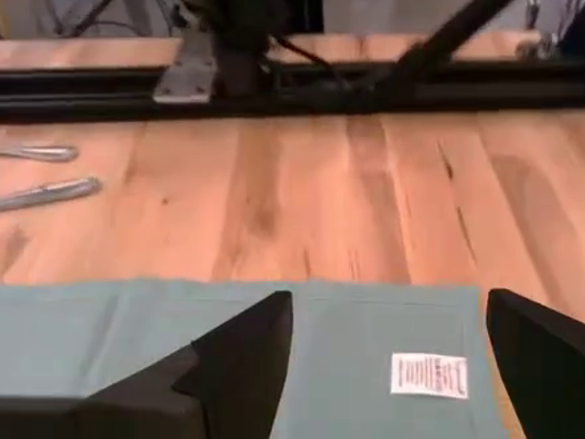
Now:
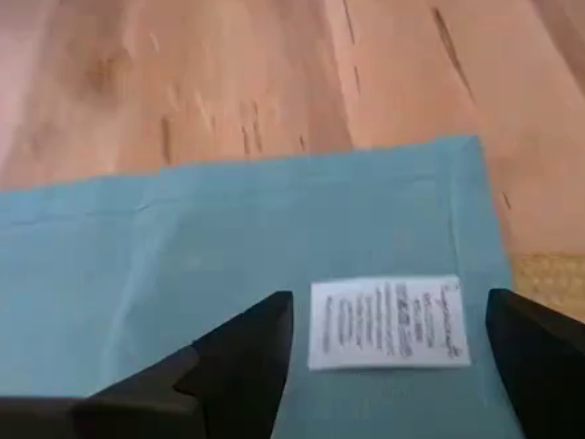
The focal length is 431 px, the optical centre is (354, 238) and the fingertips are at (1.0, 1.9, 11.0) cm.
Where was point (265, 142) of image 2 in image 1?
[362, 274]
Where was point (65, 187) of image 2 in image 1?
[250, 283]
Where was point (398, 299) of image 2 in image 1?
[436, 364]
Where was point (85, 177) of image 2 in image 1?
[261, 279]
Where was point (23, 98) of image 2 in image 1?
[220, 226]
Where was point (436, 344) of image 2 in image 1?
[453, 387]
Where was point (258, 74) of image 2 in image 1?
[357, 232]
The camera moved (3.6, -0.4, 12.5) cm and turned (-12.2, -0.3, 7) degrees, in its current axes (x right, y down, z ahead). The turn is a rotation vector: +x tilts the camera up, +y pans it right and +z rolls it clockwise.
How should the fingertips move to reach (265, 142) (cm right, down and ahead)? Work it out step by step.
In image 1: (362, 274)
Lens distortion: small
Without the rotation = (362, 274) rotated by (12.2, 0.3, -7) degrees = (363, 181)
Disparity in x = 363 - 265 = 98 px
Pixels from centre = 363 - 354 = 9 px
Depth = (focal length * move right - pixels from centre * move ahead) / disparity = (431 * 3.6 - 9 * 12.5) / 98 = (1551.6 - 112.5) / 98 = 1439.1 / 98 = 14.7 cm
Right of the camera = (x - centre x) * depth / focal length = (265 - 354) * 14.7 / 431 = -3.0 cm
Down from the camera = (y - centre y) * depth / focal length = (142 - 238) * 14.7 / 431 = -3.3 cm
From the fingertips = (right, down, depth) - fingertips = (-3.0, -3.3, 14.7) - (1.0, 1.9, 11.0) = (-4.0, -5.2, 3.7) cm
Between the fingers? no
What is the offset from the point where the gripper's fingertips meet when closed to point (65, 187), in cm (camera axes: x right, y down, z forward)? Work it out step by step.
In image 1: (250, 283)
Lens distortion: small
Without the rotation = (250, 283) rotated by (12.2, 0.3, -7) degrees = (253, 203)
Disparity in x = 253 - 65 = 188 px
Pixels from centre = 253 - 354 = -101 px
Depth = (focal length * move right - pixels from centre * move ahead) / disparity = (431 * 3.6 - (-101) * 12.5) / 188 = (1551.6 - (-1262.5)) / 188 = 2814.1 / 188 = 15.0 cm
Right of the camera = (x - centre x) * depth / focal length = (65 - 354) * 15.0 / 431 = -10.1 cm
Down from the camera = (y - centre y) * depth / focal length = (187 - 238) * 15.0 / 431 = -1.8 cm
From the fingertips = (right, down, depth) - fingertips = (-10.1, -1.8, 15.0) - (1.0, 1.9, 11.0) = (-11.1, -3.7, 4.0) cm
Between the fingers? no
